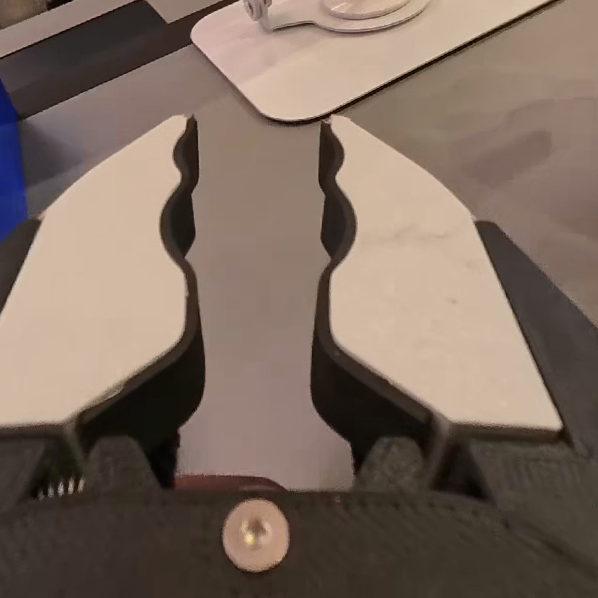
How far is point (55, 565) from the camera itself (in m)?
0.053

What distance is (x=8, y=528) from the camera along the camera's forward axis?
0.054m

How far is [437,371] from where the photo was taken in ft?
0.241

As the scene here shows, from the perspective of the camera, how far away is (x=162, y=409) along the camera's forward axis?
76 mm

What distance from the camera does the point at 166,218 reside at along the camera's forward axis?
9.1cm

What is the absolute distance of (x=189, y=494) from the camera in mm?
59

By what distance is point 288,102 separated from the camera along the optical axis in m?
0.285

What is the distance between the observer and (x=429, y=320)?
7.9 centimetres

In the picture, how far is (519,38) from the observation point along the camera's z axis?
0.932 feet
